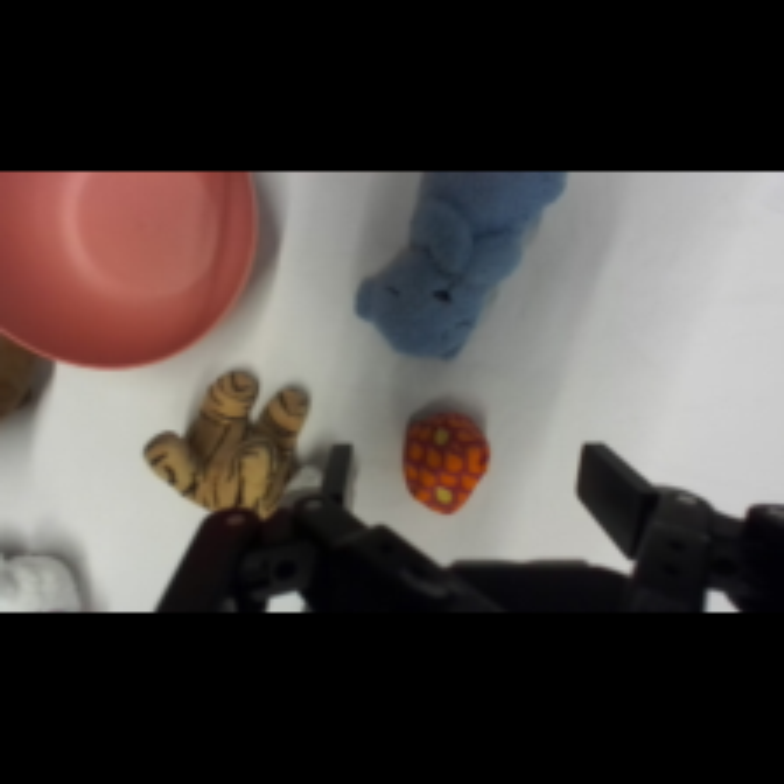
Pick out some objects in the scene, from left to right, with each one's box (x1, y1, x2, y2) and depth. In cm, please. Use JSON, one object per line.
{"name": "pink bowl", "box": [0, 172, 259, 368], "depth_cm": 28.9}
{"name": "brown plush toy", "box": [0, 336, 38, 420], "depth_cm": 28.1}
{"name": "brown plush toy", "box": [144, 371, 308, 518], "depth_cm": 26.5}
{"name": "blue plush toy", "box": [357, 172, 567, 357], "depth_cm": 23.8}
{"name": "orange patterned ball", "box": [406, 413, 490, 514], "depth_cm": 27.7}

